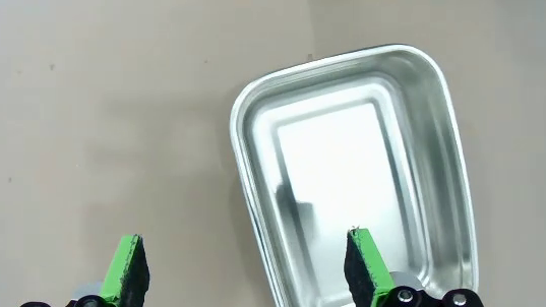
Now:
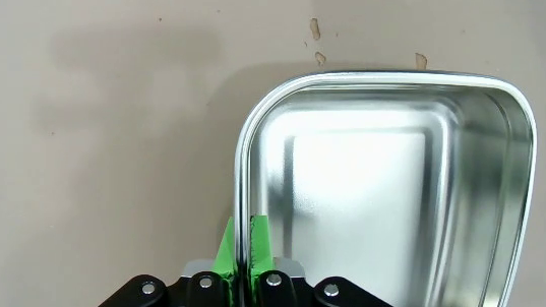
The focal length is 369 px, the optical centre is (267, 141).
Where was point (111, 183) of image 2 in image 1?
[179, 175]
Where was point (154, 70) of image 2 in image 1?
[208, 95]
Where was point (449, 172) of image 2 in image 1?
[426, 155]
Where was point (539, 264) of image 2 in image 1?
[527, 235]
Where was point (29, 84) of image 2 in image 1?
[118, 108]
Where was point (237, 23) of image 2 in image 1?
[262, 61]
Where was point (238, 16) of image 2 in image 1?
[262, 56]
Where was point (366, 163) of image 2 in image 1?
[360, 151]
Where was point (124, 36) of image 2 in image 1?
[186, 73]
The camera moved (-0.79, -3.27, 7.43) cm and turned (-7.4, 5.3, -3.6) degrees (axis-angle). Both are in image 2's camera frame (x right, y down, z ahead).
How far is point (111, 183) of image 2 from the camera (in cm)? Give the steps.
Same point in image 1: (179, 175)
Lens distortion: too large to triangulate
Depth by eye ≈ 16.7 cm
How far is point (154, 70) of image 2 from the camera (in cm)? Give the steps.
Same point in image 1: (208, 95)
Lens distortion: too large to triangulate
Depth by eye ≈ 16.1 cm
